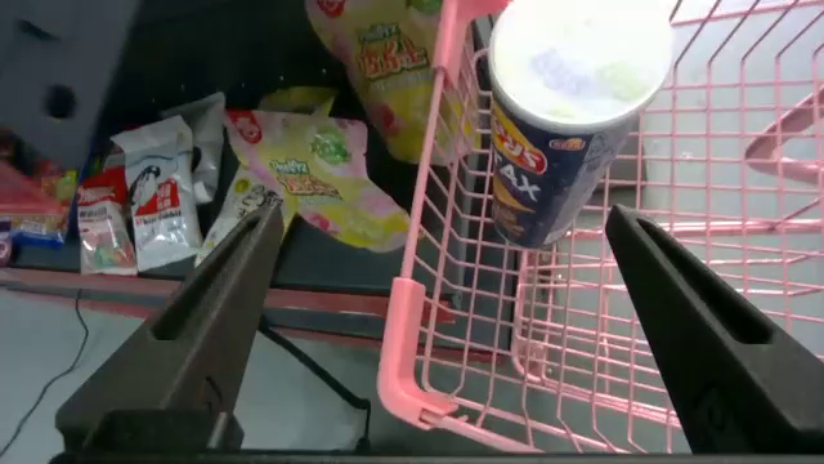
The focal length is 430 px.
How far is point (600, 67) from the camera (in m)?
0.171
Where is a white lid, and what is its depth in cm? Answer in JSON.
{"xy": [580, 50], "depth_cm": 17.4}
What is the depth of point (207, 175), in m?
0.633
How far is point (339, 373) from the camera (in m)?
1.053
